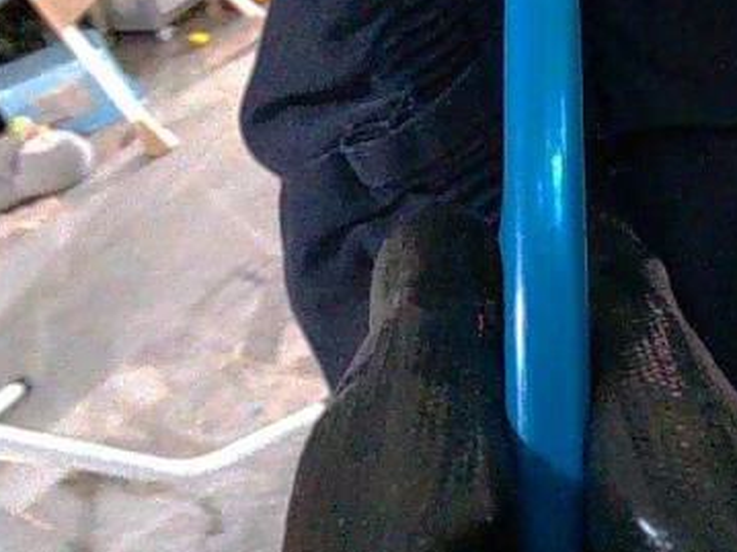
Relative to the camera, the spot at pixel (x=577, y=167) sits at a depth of 3 inches.
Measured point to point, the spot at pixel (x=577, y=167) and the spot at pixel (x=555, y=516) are 1 inch apart.
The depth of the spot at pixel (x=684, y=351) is 3 inches.
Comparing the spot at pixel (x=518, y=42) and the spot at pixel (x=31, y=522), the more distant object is the spot at pixel (x=31, y=522).
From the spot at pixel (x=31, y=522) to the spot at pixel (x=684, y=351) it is 48 inches.
